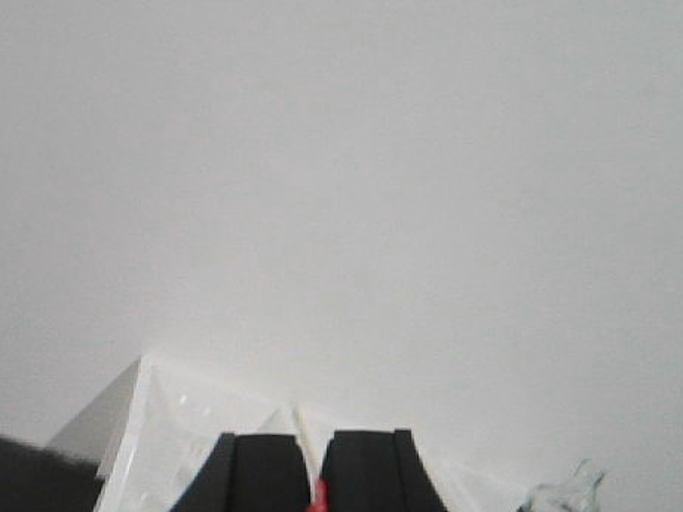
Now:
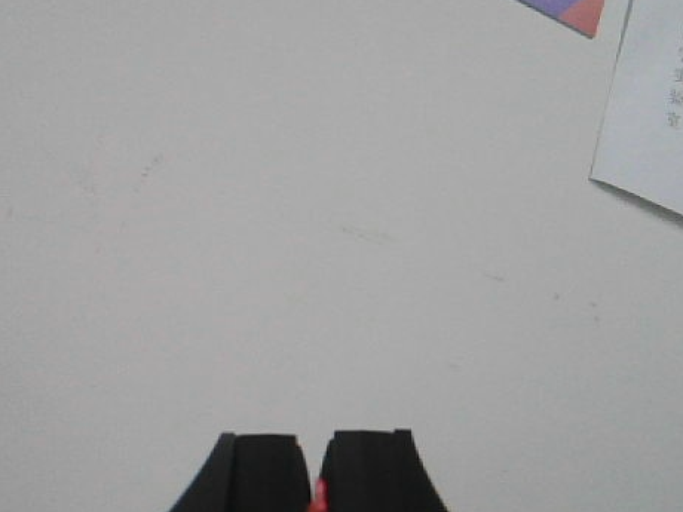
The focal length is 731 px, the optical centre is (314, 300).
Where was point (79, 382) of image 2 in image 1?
[219, 64]
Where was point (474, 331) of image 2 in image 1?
[673, 48]
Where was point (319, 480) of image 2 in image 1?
on the gripper
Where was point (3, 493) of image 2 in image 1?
[143, 175]
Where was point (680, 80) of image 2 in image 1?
out of view
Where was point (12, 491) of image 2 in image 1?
[152, 175]
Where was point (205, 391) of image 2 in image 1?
[353, 89]
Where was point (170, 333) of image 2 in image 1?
[319, 17]
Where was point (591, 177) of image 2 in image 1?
out of view
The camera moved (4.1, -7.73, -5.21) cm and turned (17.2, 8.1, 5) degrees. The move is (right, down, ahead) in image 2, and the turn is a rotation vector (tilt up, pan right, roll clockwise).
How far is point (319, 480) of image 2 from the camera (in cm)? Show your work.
Same point in image 1: it moves with the camera, so can't triangulate
Depth ≈ 10.4 cm
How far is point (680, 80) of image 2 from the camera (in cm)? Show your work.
Same point in image 1: out of view, so can't triangulate
Depth ≈ 97.3 cm
